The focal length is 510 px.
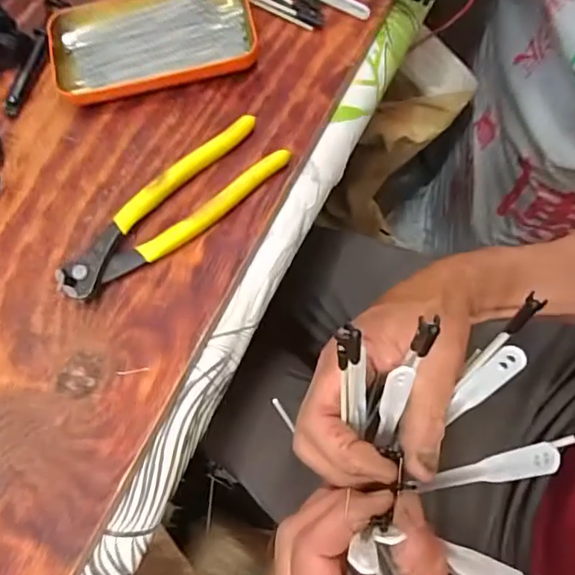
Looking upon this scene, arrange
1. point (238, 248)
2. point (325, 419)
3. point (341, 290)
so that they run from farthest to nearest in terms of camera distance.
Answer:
1. point (341, 290)
2. point (238, 248)
3. point (325, 419)

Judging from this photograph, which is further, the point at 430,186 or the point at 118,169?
the point at 430,186

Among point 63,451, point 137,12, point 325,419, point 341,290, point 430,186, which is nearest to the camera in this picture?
point 325,419

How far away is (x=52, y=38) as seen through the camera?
1.265ft

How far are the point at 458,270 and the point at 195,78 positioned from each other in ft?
0.75

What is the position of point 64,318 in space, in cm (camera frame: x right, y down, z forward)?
(-14.3, 2.1, 32.8)

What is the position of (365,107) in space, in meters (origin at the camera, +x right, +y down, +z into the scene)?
(0.060, -0.138, 0.401)

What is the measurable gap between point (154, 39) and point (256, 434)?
364 millimetres

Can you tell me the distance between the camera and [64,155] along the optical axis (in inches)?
14.65

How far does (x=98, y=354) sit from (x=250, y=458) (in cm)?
24.6

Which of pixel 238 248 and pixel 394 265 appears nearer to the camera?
pixel 238 248

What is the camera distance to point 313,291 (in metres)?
0.57

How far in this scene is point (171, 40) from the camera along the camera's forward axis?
0.39m

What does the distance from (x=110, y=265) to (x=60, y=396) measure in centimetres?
8.7

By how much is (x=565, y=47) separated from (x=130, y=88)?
0.47 meters

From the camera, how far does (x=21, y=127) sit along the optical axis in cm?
38.4

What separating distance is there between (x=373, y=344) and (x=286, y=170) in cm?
14.8

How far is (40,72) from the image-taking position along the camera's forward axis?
1.280 ft

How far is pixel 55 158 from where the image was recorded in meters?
0.37

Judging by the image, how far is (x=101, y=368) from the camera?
1.039 feet

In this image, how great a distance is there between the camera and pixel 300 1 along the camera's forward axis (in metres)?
0.40

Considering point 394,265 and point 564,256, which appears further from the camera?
point 394,265

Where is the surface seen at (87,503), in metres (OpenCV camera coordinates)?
(-0.116, 0.125, 0.289)
